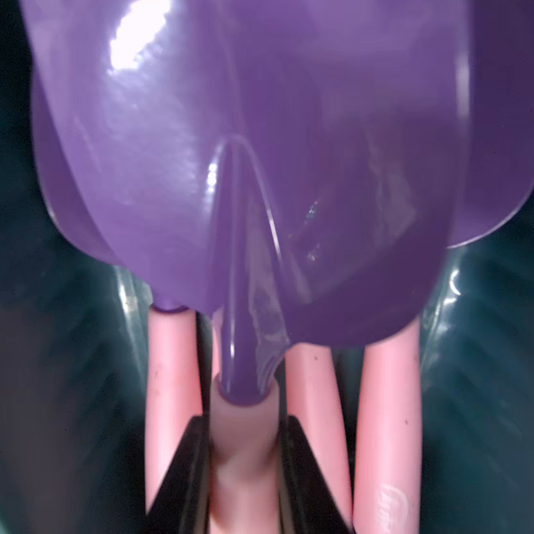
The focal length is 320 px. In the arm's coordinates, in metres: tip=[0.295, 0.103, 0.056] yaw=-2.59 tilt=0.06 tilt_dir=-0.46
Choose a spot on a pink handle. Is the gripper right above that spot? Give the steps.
Pink handle: pixel (387, 472)
Where the gripper would land: (253, 432)
Offset right in the image ≈ 0.050 m
Offset up in the image ≈ -0.035 m
Image right, in the arm's axes = (cos(yaw), sin(yaw)) = (cos(-2.59), sin(-2.59)) = (-0.852, -0.524)
Image up, in the arm's axes = (-sin(yaw), cos(yaw)) = (0.524, -0.852)
Move = offset right × image right + offset up × image up = 0.050 × (-0.852, -0.524) + (-0.035) × (0.524, -0.852) = (-0.061, 0.004) m
Goal = tip + move = (0.295, 0.103) + (-0.061, 0.004) = (0.234, 0.107) m
Distance to move = √((-0.061)² + 0.004²) = 0.061 m
Lined up (within 0.02 m)? 0.061 ≥ 0.02, so no
